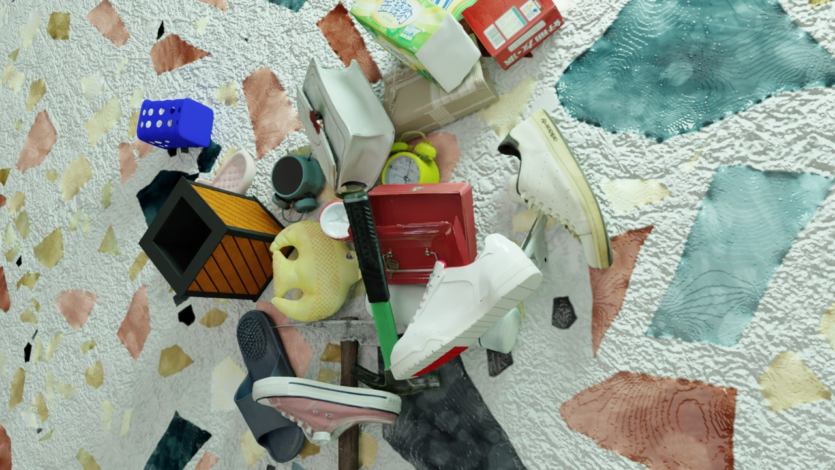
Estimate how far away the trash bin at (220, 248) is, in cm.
102.0
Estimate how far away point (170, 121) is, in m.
1.131
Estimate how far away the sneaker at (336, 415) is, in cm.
88.5
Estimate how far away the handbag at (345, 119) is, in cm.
95.5
